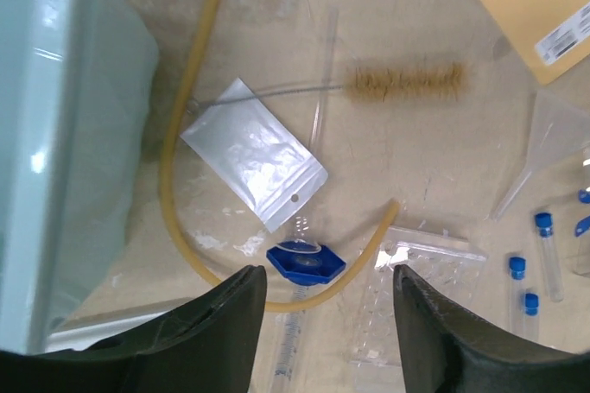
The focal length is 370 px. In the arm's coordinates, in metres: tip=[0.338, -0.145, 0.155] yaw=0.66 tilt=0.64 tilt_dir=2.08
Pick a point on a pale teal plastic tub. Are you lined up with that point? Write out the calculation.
Pale teal plastic tub: pixel (66, 51)
Where the gripper would land, going straight down: (316, 205)
Offset right in the picture ≈ -0.083 m
Offset up in the picture ≈ 0.080 m
Picture right, in the arm's axes = (cos(yaw), sin(yaw)) = (cos(0.66), sin(0.66)) = (0.790, 0.613)
Picture up, in the arm's axes = (-sin(yaw), cos(yaw)) = (-0.613, 0.790)
Move = offset right × picture right + offset up × picture up = -0.083 × (0.790, 0.613) + 0.080 × (-0.613, 0.790) = (-0.115, 0.012) m
Target = tip + move = (0.338, -0.145) + (-0.115, 0.012) = (0.223, -0.133) m
Distance to move = √((-0.115)² + 0.012²) = 0.116 m
Lined up (within 0.02 m)? 0.116 ≥ 0.02, so no
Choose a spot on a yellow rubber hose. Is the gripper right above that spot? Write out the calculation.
Yellow rubber hose: pixel (274, 307)
Where the gripper would land, going straight down: (316, 205)
Offset right in the picture ≈ -0.034 m
Offset up in the picture ≈ -0.081 m
Picture right, in the arm's axes = (cos(yaw), sin(yaw)) = (cos(0.66), sin(0.66)) = (0.790, 0.613)
Picture up, in the arm's axes = (-sin(yaw), cos(yaw)) = (-0.613, 0.790)
Move = offset right × picture right + offset up × picture up = -0.034 × (0.790, 0.613) + (-0.081) × (-0.613, 0.790) = (0.023, -0.085) m
Target = tip + move = (0.338, -0.145) + (0.023, -0.085) = (0.361, -0.230) m
Distance to move = √(0.023² + (-0.085)²) = 0.088 m
Lined up (within 0.02 m)? 0.088 ≥ 0.02, so no
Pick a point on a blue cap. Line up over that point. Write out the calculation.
Blue cap: pixel (531, 297)
Where the gripper would land, going straight down: (316, 205)
Offset right in the picture ≈ 0.189 m
Offset up in the picture ≈ -0.085 m
Picture right, in the arm's axes = (cos(yaw), sin(yaw)) = (cos(0.66), sin(0.66)) = (0.790, 0.613)
Picture up, in the arm's axes = (-sin(yaw), cos(yaw)) = (-0.613, 0.790)
Move = offset right × picture right + offset up × picture up = 0.189 × (0.790, 0.613) + (-0.085) × (-0.613, 0.790) = (0.201, 0.049) m
Target = tip + move = (0.338, -0.145) + (0.201, 0.049) = (0.539, -0.096) m
Distance to move = √(0.201² + 0.049²) = 0.207 m
Lined up already (within 0.02 m)? 0.207 ≥ 0.02, so no
